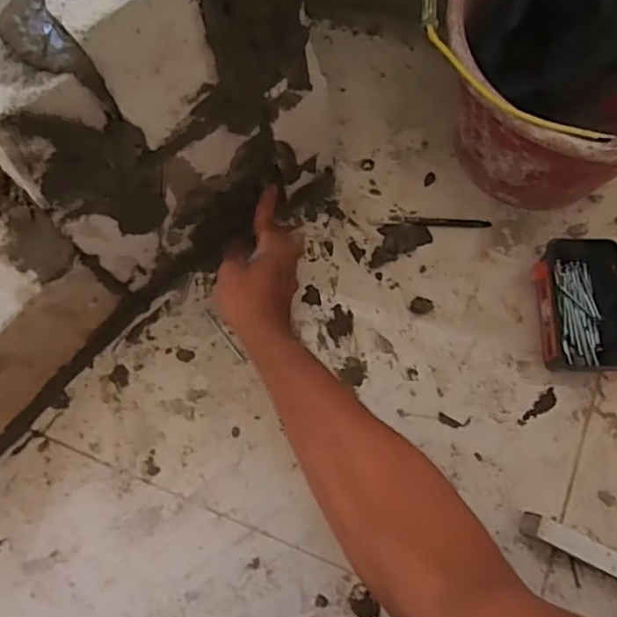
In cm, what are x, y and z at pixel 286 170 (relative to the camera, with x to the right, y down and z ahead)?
(-2.3, -14.6, 57.9)

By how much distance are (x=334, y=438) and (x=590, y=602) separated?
0.350 meters

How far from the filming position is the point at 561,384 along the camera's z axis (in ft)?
1.950

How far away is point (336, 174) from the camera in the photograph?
667 millimetres

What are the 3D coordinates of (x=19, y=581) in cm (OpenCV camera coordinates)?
(-28.2, 26.7, 56.1)

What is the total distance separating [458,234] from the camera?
0.645 meters

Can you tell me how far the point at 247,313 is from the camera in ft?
1.540

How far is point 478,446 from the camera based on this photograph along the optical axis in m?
0.582

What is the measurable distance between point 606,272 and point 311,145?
344 mm

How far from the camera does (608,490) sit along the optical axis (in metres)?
0.564

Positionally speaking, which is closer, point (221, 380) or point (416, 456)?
point (416, 456)

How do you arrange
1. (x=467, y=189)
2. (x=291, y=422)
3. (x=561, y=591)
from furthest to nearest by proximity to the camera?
1. (x=467, y=189)
2. (x=561, y=591)
3. (x=291, y=422)

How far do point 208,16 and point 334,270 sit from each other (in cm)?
30.9

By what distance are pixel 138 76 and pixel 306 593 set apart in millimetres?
489

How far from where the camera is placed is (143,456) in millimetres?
592

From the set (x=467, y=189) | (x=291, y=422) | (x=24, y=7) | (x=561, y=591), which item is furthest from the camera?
(x=467, y=189)

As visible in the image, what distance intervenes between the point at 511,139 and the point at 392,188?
0.171 meters

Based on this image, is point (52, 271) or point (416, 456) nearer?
point (416, 456)

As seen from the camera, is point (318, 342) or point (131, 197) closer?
point (131, 197)

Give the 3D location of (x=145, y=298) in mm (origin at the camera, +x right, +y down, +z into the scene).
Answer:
(-183, -12, 631)

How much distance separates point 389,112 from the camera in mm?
688

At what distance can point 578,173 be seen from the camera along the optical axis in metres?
0.534

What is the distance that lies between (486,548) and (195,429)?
13.67 inches
